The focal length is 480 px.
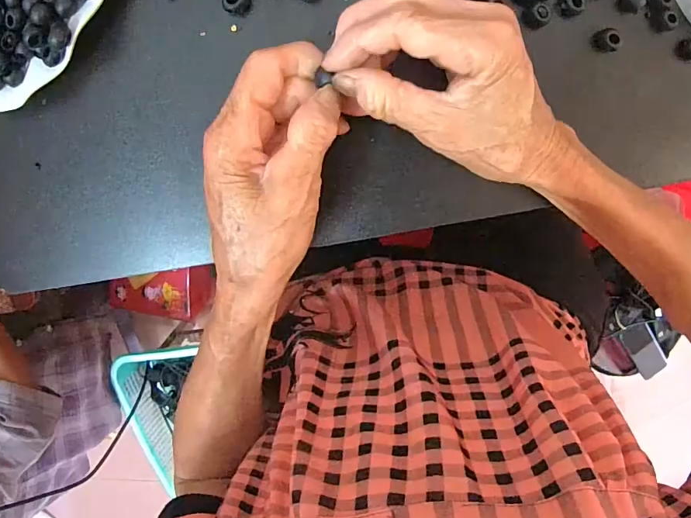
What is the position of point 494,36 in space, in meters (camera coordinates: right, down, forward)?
(0.058, -0.092, 0.174)

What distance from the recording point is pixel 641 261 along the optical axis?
0.250 m

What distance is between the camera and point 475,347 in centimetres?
32.1

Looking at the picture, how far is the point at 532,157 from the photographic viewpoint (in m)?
0.211

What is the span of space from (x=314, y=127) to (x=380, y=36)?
1.94 inches

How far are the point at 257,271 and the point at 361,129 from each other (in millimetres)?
103

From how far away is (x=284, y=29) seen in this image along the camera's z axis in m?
0.253

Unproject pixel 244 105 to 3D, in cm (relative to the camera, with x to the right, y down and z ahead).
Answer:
(-4.7, -6.6, 20.4)

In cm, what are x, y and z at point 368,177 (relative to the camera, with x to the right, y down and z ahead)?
(1.3, -4.7, 27.4)

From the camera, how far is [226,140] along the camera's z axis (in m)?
0.204

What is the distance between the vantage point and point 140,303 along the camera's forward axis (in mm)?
993

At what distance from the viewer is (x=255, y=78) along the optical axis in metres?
0.205

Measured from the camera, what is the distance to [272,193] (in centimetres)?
21.1

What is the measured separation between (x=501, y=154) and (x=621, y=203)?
81 millimetres

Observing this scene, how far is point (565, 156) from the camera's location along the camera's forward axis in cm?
21.4
